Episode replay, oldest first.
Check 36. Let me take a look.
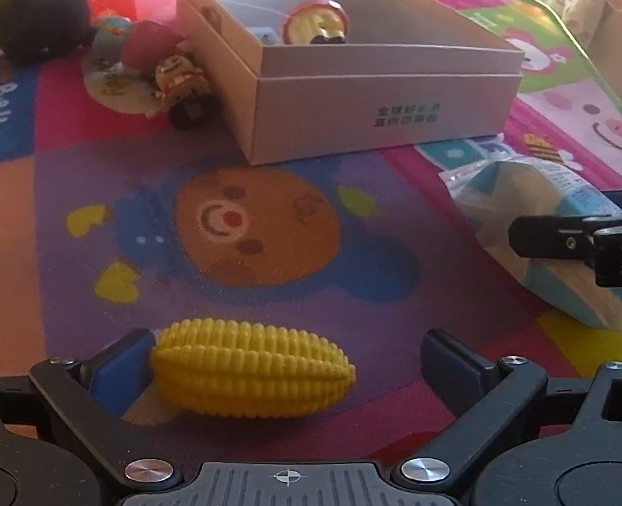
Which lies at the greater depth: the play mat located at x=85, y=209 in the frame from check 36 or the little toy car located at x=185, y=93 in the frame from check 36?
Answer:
little toy car
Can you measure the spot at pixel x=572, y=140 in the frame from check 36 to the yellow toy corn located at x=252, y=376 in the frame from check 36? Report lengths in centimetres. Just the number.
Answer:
35.2
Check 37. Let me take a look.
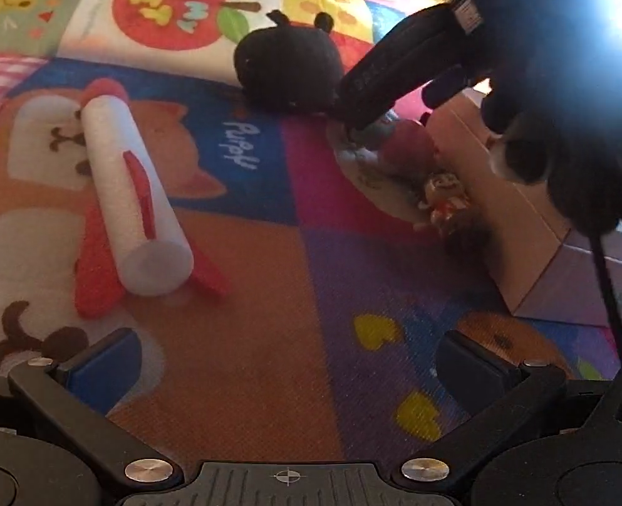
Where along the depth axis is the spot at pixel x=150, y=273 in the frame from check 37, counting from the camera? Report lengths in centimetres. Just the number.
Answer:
16.8
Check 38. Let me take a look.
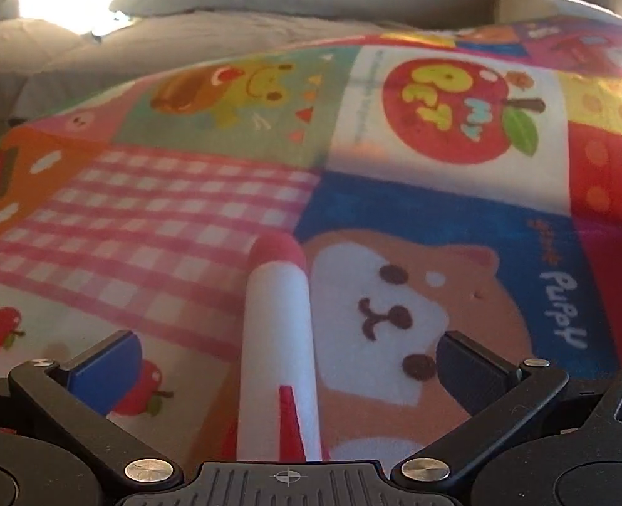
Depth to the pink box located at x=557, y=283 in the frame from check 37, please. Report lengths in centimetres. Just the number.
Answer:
22.8
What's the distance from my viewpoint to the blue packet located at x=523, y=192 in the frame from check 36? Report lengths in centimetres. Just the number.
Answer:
19.6
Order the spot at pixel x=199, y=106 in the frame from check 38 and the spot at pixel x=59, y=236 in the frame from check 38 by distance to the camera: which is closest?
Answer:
spot at pixel x=59, y=236 in the frame from check 38
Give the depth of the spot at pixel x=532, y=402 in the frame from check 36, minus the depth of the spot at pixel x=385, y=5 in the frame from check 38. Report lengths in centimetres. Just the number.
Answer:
-109.1
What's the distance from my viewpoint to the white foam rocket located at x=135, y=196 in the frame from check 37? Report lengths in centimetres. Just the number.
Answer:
17.4
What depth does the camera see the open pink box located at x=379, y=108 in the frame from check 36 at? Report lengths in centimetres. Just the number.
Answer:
25.6
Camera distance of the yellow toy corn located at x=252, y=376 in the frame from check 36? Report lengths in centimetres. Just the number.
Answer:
12.4
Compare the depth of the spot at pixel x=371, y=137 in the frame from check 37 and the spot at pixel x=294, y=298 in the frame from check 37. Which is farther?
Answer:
spot at pixel x=371, y=137 in the frame from check 37
